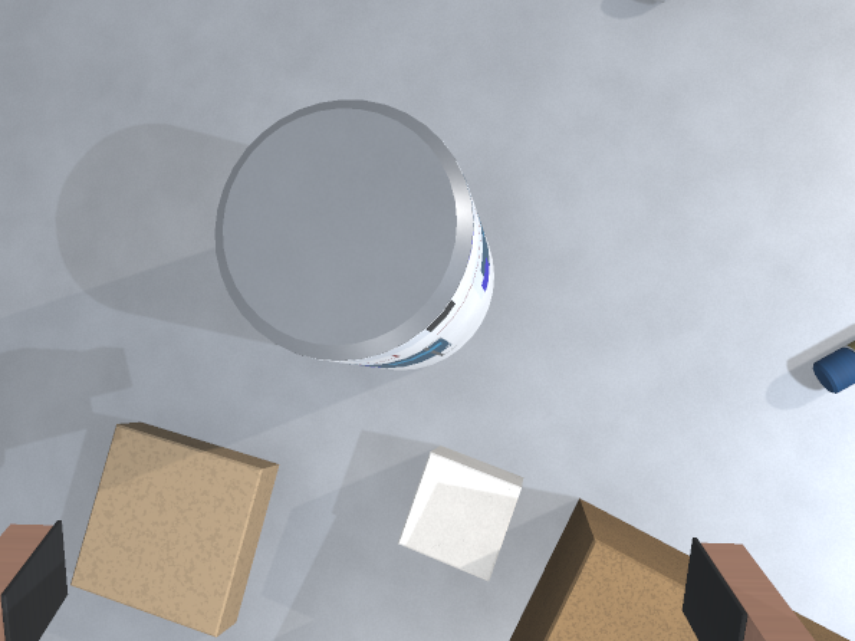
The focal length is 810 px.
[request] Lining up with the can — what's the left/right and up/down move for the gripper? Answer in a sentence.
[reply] Aiming the tool tip at the can without moving forward requires 0.8 cm to the left and 3.0 cm up.
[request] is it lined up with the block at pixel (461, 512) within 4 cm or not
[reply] No.
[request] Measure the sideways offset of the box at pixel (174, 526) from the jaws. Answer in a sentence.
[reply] I need to move sideways to line up with the box at pixel (174, 526), and the move is 8.1 cm to the left.
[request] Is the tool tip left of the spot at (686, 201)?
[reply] Yes.
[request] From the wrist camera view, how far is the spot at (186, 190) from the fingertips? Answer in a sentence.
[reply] Measured at the fingertips, my distance to the spot at (186, 190) is 25.8 cm.
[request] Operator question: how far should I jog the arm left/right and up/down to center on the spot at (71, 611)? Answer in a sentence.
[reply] The in-plane displacement between the gripper axis and the spot at (71, 611) amounts to 13.2 cm to the left and 14.2 cm down.
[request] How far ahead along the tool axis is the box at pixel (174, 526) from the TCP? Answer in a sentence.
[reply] Ignoring sideways offset, the box at pixel (174, 526) is ahead of the fingertips along the tool axis by 16.9 cm.
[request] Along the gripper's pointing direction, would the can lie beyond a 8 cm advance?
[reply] Yes.
